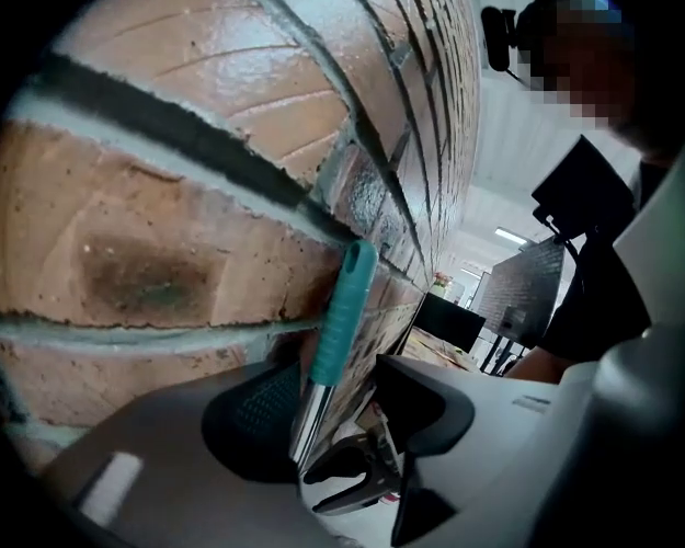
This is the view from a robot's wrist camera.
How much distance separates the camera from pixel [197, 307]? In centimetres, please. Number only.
4.8
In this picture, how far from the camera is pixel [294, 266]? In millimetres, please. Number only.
78
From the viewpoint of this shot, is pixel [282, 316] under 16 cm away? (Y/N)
Y.
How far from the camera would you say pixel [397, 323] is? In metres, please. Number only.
0.483
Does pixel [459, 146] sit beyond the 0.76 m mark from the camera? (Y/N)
N.
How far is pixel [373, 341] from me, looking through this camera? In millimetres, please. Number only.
306
